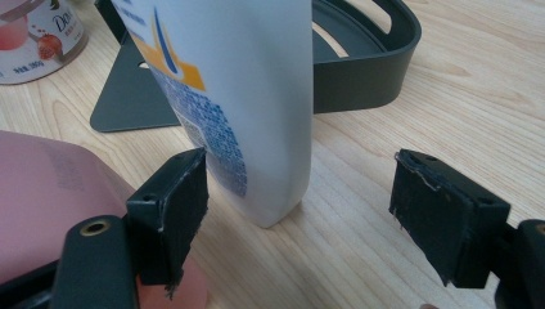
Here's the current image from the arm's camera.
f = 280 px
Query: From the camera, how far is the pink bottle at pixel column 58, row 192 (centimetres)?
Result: 6.7cm
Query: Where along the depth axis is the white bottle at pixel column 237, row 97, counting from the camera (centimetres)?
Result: 6.8cm
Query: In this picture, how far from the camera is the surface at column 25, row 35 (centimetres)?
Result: 21.3cm
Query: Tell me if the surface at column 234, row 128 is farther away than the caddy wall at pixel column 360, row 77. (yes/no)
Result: No
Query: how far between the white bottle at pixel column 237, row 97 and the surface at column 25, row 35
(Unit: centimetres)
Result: 24.4cm
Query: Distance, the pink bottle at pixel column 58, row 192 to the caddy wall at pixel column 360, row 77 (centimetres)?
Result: 14.9cm
